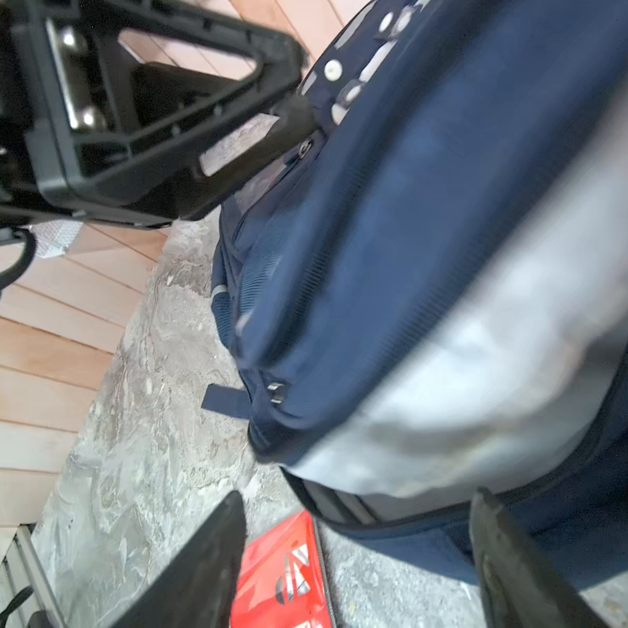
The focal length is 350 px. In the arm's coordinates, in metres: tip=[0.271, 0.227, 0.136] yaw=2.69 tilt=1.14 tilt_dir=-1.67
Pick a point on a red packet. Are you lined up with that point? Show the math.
Red packet: at (283, 598)
Spot straight below the gripper: (500, 520)
Error right in the picture: about -0.144 m
Error up in the picture: about -0.037 m
Picture right, in the arm's axes = (cos(yaw), sin(yaw)) = (cos(2.69), sin(2.69)) = (-0.900, 0.436)
Picture up, in the arm's axes = (-sin(yaw), cos(yaw)) = (-0.436, -0.900)
Move = error right * picture right + error up * picture up = -0.144 * (-0.900, 0.436) + (-0.037) * (-0.436, -0.900) = (0.146, -0.029) m
Target = tip + move = (0.271, 0.227) + (0.146, -0.029) = (0.417, 0.198) m
Length of the move = sqrt(0.146^2 + (-0.029)^2) = 0.149 m
Lined up (within 0.02 m)? 0.149 >= 0.02, so no
